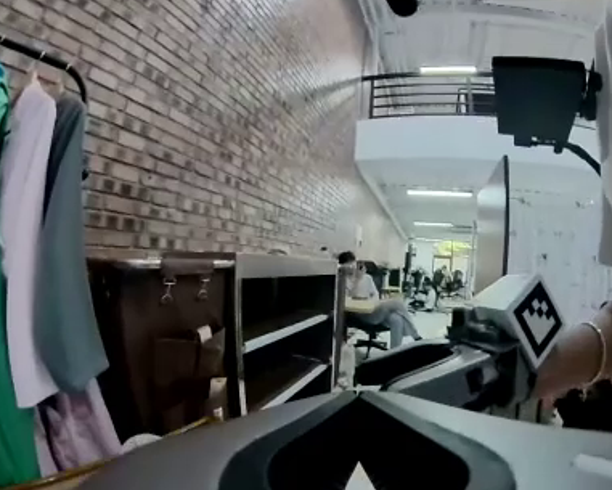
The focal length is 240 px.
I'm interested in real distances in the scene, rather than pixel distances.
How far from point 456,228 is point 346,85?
3.508m

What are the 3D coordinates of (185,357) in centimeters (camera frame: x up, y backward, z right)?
(-26.9, -55.3, -30.9)

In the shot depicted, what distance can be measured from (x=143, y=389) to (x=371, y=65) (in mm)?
4568

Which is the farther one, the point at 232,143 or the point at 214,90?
the point at 232,143

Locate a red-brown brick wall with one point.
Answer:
(156,57)

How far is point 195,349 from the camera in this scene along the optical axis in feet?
1.836

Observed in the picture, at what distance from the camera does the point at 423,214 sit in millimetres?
4576

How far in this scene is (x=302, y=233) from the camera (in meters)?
2.002

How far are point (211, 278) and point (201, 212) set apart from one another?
1.876ft

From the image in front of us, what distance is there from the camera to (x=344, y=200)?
2883mm

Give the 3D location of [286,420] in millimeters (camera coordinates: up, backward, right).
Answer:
(-61, -73, -9)

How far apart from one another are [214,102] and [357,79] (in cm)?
279.3

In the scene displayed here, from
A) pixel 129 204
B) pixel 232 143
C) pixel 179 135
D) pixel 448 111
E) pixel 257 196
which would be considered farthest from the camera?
pixel 448 111

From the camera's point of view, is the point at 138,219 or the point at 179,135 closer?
the point at 138,219

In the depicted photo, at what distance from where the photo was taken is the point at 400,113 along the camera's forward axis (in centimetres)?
316.7

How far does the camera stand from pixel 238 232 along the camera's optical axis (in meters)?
1.345

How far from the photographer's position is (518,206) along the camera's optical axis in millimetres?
1683

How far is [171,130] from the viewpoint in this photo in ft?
3.095
